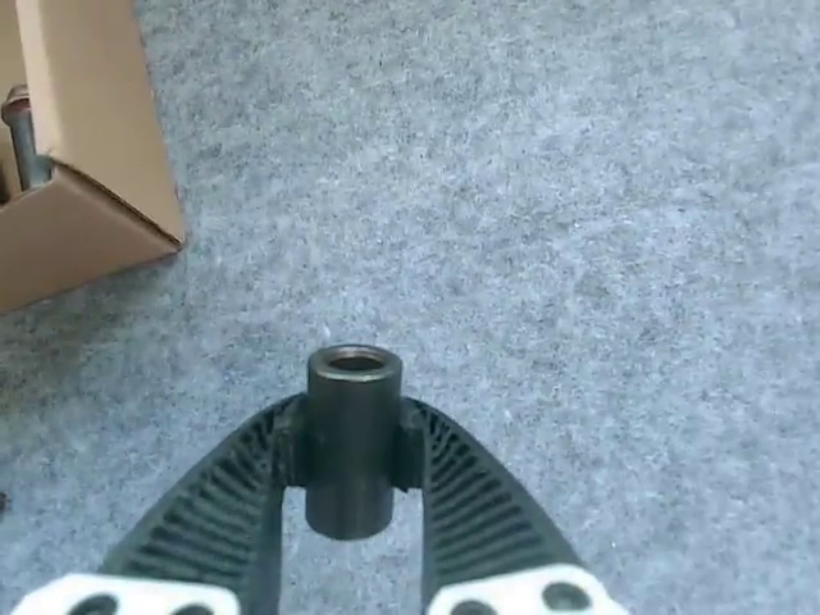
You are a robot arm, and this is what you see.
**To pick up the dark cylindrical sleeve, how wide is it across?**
about 0.019 m

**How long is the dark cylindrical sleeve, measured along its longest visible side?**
about 0.040 m

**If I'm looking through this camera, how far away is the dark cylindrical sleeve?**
about 0.114 m

